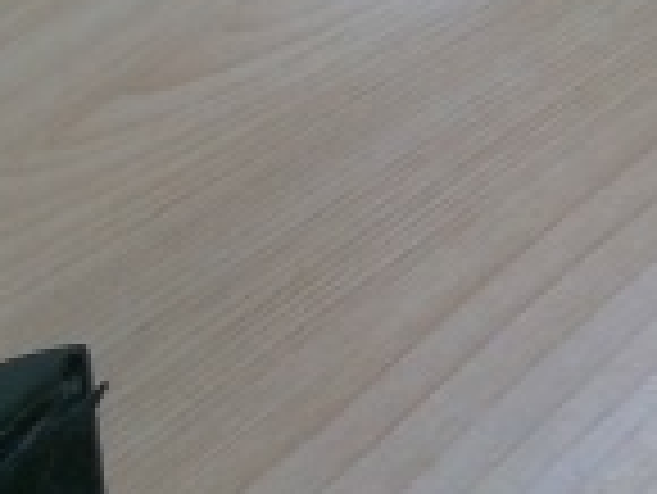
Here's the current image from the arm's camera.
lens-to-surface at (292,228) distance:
0.223 m
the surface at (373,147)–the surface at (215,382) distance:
0.067 m
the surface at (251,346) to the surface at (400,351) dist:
0.032 m
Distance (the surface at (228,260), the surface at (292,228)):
0.016 m
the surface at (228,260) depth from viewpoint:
0.222 m
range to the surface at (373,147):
0.232 m
